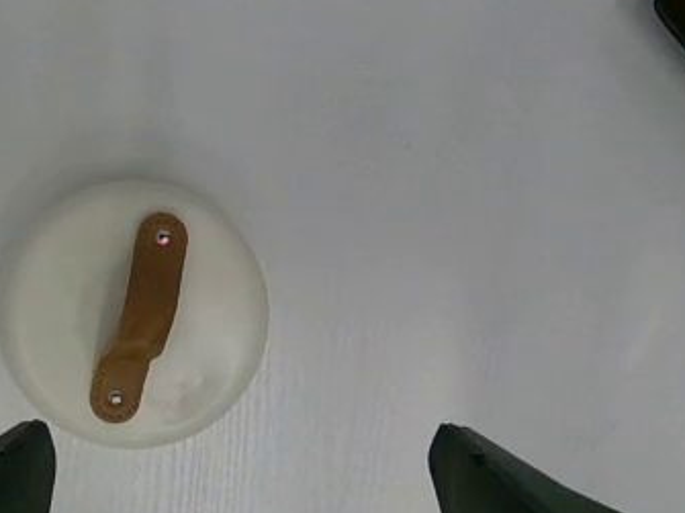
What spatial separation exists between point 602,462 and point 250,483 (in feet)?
0.58

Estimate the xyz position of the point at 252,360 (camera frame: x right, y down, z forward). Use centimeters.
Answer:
(-3.7, 4.2, 32.0)

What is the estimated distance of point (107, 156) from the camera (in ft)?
1.03

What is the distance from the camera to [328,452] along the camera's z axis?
349 mm

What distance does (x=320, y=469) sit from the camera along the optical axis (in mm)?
348

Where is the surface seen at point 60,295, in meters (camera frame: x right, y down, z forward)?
(-0.105, 0.014, 0.289)

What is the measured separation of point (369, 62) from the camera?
1.143ft

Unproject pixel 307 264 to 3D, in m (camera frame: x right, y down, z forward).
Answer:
(-0.015, 0.004, 0.343)

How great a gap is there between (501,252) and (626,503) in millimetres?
146

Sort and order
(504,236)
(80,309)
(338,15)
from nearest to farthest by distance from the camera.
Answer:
(80,309)
(338,15)
(504,236)

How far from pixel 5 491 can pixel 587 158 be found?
12.86 inches

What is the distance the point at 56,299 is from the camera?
288mm

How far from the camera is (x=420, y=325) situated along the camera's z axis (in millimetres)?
361

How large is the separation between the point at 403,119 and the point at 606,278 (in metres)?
0.13

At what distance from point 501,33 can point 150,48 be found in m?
0.15

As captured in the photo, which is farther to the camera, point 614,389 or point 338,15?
point 614,389

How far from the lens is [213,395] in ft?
1.02

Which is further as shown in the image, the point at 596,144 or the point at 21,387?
the point at 596,144

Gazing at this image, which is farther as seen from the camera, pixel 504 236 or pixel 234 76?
pixel 504 236

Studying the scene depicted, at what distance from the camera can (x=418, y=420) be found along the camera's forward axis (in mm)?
363

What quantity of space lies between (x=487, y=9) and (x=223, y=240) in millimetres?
156

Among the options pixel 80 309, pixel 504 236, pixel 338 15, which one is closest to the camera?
pixel 80 309

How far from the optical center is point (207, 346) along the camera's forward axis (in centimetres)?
30.8
